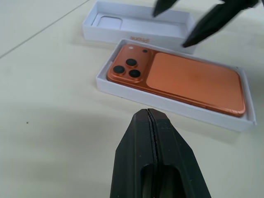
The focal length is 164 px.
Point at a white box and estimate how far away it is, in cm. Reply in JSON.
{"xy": [106, 85], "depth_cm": 18.5}
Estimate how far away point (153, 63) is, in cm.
20.7
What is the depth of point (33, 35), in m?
0.262
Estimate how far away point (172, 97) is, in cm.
17.4
